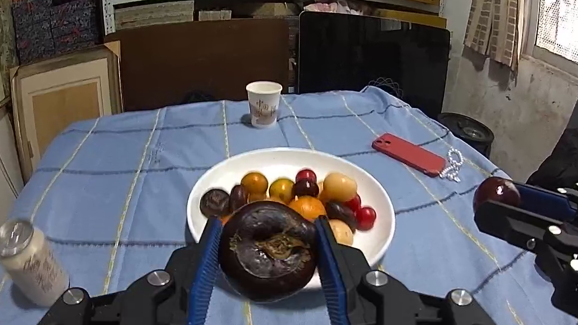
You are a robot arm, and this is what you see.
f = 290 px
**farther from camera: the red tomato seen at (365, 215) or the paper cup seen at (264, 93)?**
I'd go with the paper cup.

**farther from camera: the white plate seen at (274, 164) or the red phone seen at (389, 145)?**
I'd go with the red phone.

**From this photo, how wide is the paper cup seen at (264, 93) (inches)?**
The paper cup seen at (264, 93): about 2.4 in.

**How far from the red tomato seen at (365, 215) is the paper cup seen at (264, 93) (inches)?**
12.4 in or so.

